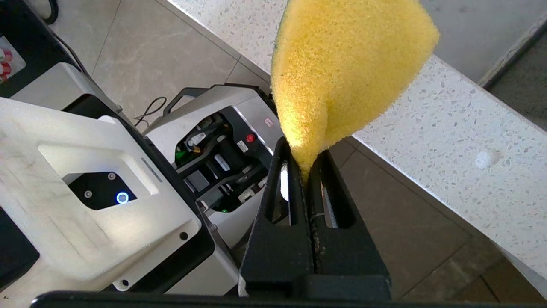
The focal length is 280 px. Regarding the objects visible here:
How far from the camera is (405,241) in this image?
4.265 ft

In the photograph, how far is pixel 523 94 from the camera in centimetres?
34.6

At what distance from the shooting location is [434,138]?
0.265m

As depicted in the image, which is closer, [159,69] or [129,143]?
[129,143]

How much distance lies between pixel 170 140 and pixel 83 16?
3.710 feet

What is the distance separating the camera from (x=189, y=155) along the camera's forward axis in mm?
1285

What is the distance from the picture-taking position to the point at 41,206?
0.162m

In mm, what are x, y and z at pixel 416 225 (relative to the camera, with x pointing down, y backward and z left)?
(318, -1266, -682)

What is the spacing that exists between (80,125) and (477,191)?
407 mm

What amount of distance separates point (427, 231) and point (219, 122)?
1.074 meters

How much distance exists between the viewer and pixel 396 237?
131.2cm

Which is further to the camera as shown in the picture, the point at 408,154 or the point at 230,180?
the point at 230,180

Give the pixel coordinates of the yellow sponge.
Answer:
(342, 72)

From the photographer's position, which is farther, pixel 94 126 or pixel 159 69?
pixel 159 69

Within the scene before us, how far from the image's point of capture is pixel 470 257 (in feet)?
3.945

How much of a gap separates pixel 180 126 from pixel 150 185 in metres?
0.975

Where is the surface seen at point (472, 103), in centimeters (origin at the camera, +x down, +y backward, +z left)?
(-5.0, -24.9, -18.7)

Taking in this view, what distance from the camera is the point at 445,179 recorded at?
0.271 meters
